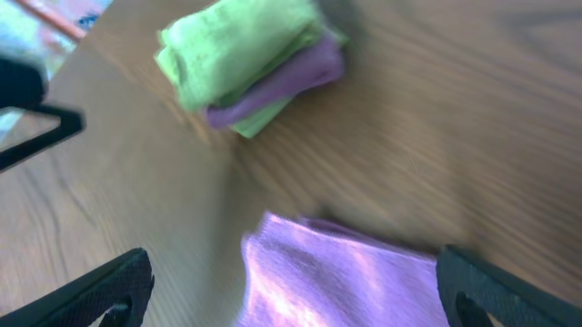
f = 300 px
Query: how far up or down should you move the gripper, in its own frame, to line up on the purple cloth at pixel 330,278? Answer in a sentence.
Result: It's 8.2 centimeters down.
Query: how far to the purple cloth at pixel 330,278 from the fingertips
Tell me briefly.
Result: 11.6 centimeters.
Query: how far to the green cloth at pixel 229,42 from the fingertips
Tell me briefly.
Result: 25.4 centimeters.
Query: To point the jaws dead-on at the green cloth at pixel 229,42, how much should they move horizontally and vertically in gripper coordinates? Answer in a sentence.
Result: Move the gripper 5.9 centimeters left and 5.9 centimeters up.
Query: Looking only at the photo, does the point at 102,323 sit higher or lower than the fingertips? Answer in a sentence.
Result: The point at 102,323 is lower in the photo.
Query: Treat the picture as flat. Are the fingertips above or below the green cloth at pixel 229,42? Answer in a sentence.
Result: In the picture, the fingertips are below the green cloth at pixel 229,42.
